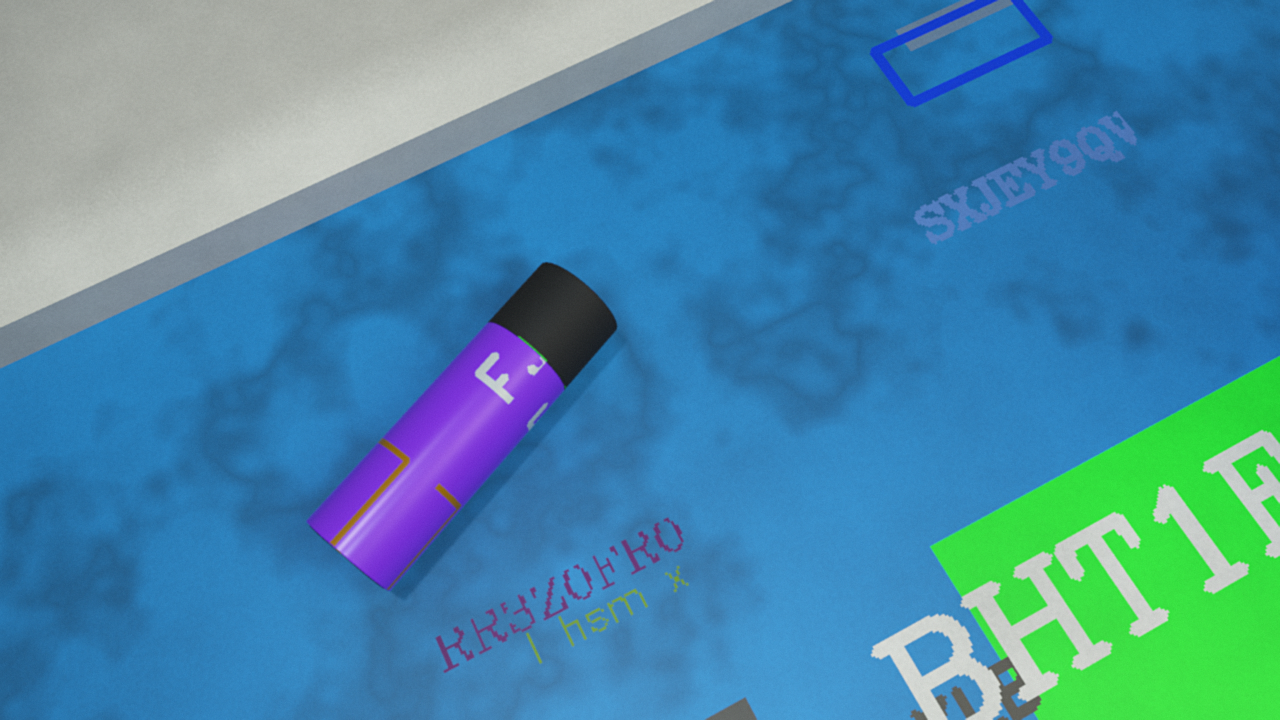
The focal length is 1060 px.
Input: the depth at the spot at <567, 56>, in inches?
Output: 9.5
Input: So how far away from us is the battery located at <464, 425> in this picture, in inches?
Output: 7.9
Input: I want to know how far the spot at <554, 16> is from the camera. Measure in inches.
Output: 9.7
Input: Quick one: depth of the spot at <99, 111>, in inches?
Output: 9.4
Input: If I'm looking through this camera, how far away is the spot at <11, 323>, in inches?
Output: 8.7
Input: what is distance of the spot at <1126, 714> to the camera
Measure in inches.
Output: 7.8
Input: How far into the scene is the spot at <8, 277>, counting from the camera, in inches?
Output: 8.8
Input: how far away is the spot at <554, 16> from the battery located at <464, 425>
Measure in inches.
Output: 4.1
